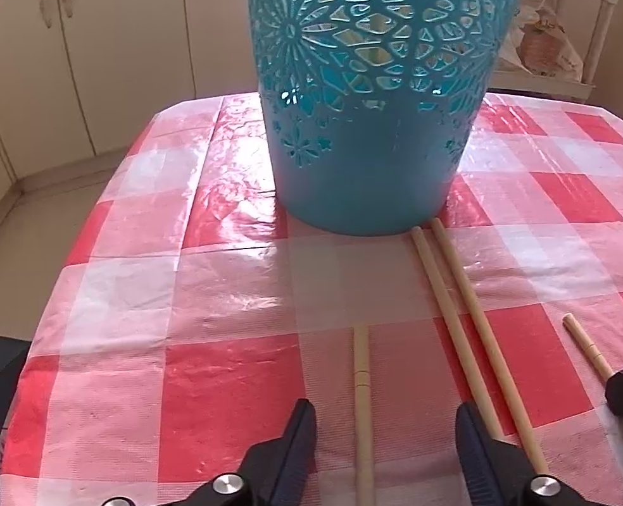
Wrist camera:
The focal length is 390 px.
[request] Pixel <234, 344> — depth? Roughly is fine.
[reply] About 149 millimeters from the camera.
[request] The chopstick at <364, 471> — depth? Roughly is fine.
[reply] 110 millimeters or so.
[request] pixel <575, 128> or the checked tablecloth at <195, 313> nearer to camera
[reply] The checked tablecloth at <195, 313> is closer to the camera.
